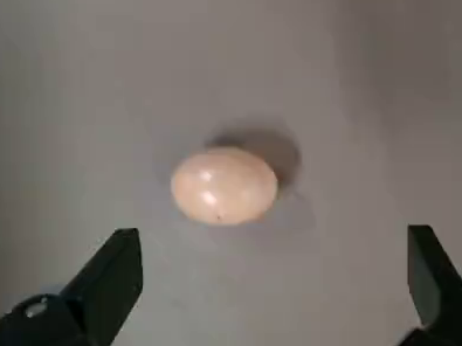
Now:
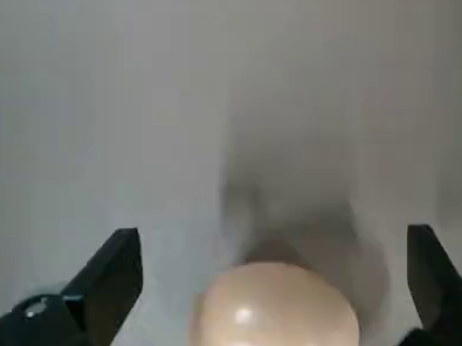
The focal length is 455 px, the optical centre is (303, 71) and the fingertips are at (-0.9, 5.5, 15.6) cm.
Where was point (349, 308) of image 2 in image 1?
[269, 169]
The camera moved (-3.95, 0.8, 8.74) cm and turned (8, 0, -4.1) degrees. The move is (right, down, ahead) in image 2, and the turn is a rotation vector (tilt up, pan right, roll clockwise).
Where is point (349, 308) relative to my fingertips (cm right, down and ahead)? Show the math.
Match in image 1: (269, 169)
Lens distortion: small
Corrected for the turn = (269, 169) rotated by (-8, 0, 4.1) degrees = (258, 235)
Shift in x = 258 - 349 = -91 px
Pixels from centre = 258 - 303 = -45 px
Depth = (focal length · move right - pixels from centre · move ahead) / shift = (455 · (-3.95) - (-45) · 8.74) / (-91) = (-1797.25 - (-393.3)) / (-91) = -1403.95 / (-91) = 15.4 cm
Right of the camera = (x - centre x) · depth / focal length = (349 - 303) · 15.4 / 455 = 1.6 cm
Down from the camera = (y - centre y) · depth / focal length = (308 - 71) · 15.4 / 455 = 8.0 cm
From the fingertips = (right, down, depth) - fingertips = (1.6, 8.0, 15.4) - (-0.9, 5.5, 15.6) = (2.5, 2.5, -0.2) cm
Would the fingertips close on that exact spot? no
